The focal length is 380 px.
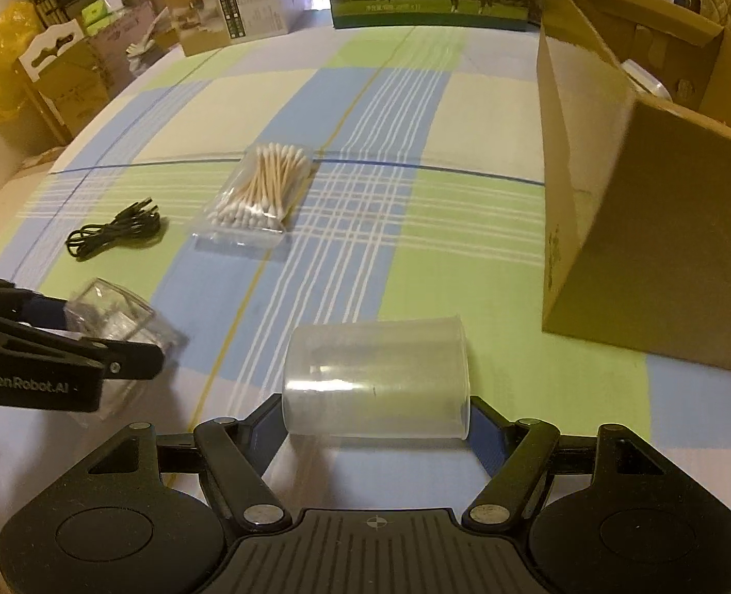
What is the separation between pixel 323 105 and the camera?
328mm

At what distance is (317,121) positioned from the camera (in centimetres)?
31.1

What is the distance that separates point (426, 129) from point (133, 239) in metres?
0.246

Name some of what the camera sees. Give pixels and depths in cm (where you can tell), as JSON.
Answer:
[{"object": "white product box", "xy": [227, 10], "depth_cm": 42.8}, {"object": "translucent plastic cup", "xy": [377, 376], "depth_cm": 12.8}, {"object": "open cardboard box", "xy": [660, 186], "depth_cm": 9.1}, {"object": "coiled black USB cable", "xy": [114, 232]}]

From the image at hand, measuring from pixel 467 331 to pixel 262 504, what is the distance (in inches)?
5.72

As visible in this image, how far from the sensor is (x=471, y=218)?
228mm

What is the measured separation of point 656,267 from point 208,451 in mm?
159

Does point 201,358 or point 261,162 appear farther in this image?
point 261,162

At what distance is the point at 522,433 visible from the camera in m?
0.092

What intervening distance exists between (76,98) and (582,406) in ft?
4.635

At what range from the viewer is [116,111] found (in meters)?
0.425

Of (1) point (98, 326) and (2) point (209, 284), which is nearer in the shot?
(1) point (98, 326)

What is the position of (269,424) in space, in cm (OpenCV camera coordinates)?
(-3.0, 4.0, 11.5)

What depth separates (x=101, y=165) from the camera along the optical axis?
343 mm

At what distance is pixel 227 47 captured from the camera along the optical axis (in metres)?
0.480

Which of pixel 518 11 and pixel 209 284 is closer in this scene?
pixel 209 284

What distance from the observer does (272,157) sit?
0.255 meters

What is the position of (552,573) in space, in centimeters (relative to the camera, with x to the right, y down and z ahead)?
(2.6, 3.9, 3.9)
